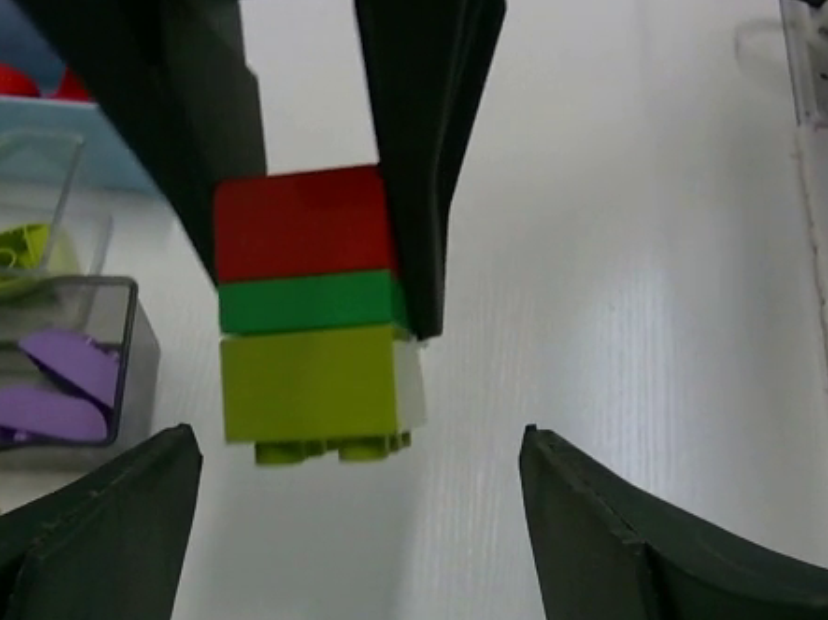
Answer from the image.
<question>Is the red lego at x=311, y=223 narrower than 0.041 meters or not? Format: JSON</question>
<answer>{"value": true}</answer>
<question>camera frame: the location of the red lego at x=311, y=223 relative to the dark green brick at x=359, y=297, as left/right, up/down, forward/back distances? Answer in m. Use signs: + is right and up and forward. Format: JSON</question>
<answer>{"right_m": -0.009, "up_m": 0.014, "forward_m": 0.003}</answer>
